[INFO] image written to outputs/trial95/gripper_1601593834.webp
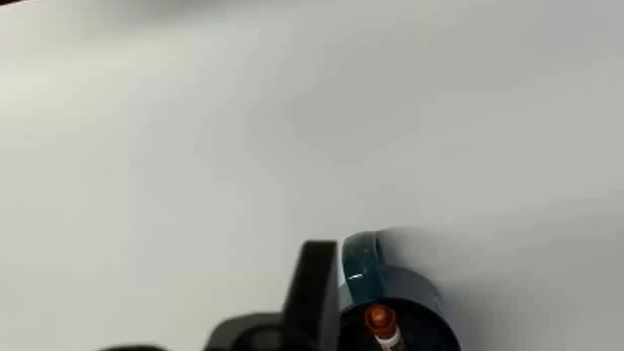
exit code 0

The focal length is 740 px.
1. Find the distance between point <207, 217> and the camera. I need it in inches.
23.0 inches
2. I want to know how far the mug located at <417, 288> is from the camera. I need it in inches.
20.4 inches
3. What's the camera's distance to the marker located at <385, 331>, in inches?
18.8 inches
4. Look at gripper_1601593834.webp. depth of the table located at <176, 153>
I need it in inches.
22.7 inches
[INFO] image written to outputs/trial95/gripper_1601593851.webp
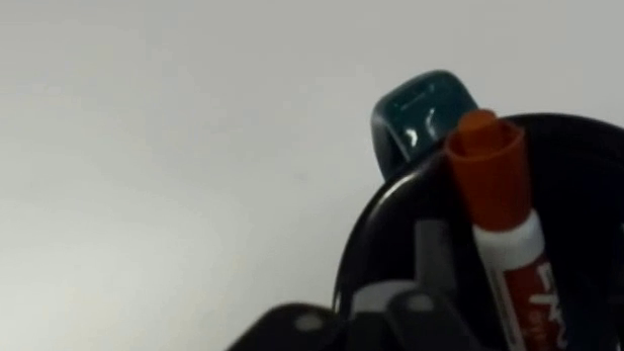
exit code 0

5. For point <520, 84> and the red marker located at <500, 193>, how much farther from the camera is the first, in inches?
5.6 inches
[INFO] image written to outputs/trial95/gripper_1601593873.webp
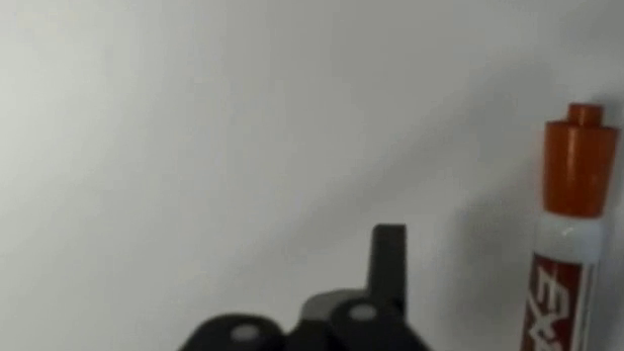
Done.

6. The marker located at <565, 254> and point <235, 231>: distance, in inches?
3.5 inches
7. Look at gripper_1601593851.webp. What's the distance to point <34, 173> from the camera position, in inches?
11.6 inches
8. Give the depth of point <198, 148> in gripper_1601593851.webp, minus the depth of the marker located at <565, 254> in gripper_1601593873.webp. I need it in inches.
4.2 inches
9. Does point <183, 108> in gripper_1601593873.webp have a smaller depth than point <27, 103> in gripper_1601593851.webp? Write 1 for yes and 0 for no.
1
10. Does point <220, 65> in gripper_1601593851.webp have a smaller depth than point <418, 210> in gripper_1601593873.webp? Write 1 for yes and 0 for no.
0
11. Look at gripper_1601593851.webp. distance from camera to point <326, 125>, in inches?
11.4 inches
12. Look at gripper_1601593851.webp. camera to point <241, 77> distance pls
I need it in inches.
11.8 inches
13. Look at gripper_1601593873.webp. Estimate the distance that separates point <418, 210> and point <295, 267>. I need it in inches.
1.5 inches
